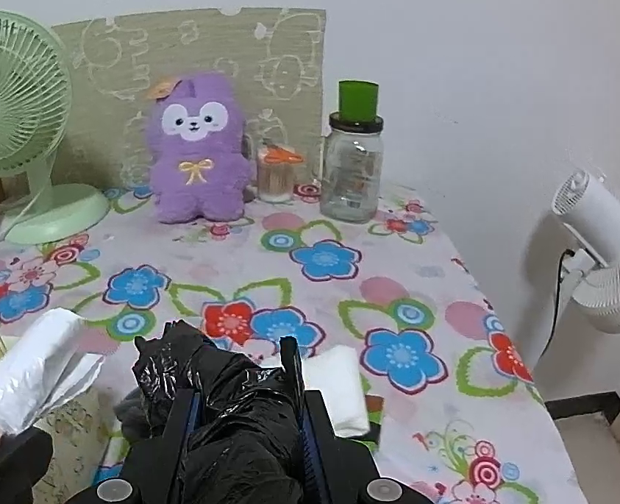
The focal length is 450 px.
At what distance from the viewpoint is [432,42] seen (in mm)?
654

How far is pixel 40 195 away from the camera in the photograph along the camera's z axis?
0.569m

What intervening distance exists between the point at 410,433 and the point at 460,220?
0.566 meters

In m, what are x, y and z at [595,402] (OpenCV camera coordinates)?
(0.956, 0.459, 1.214)

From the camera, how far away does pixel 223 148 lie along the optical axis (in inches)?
23.52

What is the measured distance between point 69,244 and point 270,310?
303 mm

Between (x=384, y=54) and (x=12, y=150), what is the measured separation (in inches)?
21.57

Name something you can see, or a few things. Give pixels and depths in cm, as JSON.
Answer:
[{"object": "bench", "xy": [398, 301], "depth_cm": 47.8}, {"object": "beige printed board", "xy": [193, 57], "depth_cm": 63.1}, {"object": "black bag roll", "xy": [243, 484], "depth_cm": 8.0}]

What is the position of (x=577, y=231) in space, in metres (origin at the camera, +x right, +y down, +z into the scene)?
(0.455, -0.043, 0.670)

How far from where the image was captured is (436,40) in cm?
65.3

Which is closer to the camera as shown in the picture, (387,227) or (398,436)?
(398,436)

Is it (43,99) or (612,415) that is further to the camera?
(612,415)

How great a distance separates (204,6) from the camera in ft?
1.946

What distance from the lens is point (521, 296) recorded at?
930 millimetres

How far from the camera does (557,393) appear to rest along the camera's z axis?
115.6cm

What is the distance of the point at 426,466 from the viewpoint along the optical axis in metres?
0.302

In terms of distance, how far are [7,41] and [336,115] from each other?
1.386 ft

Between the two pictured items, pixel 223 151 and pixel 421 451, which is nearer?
pixel 421 451
